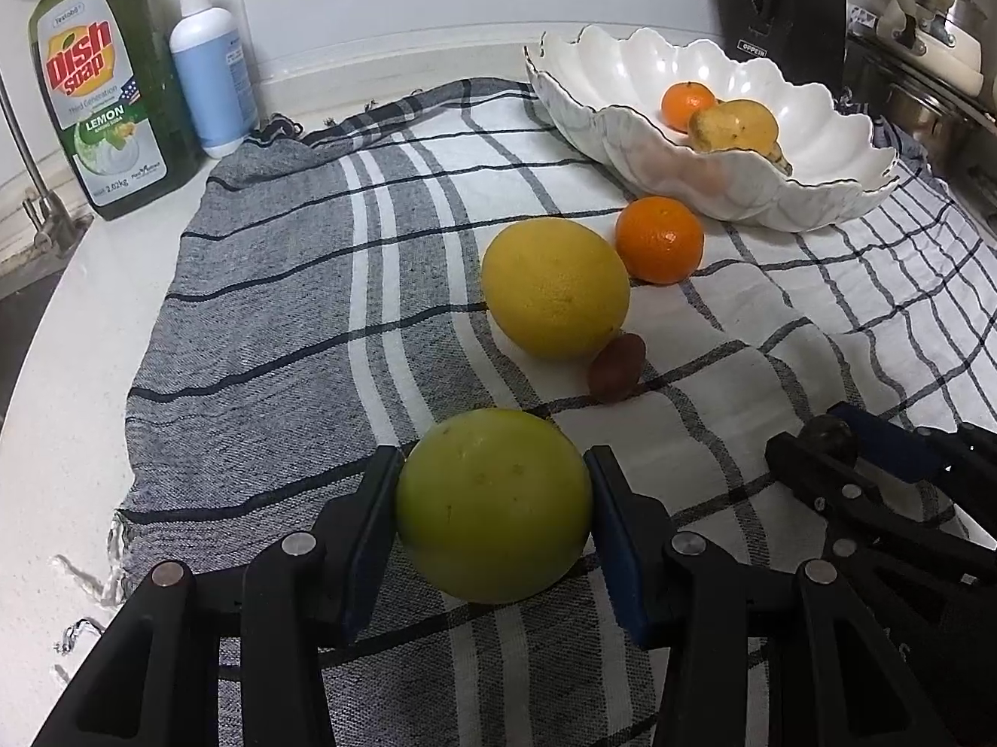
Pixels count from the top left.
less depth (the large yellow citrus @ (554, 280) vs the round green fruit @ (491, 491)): round green fruit
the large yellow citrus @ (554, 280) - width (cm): 5.8
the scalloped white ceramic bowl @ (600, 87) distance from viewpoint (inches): 13.7
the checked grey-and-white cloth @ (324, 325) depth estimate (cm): 20.6
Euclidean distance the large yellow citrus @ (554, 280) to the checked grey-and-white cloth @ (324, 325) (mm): 111
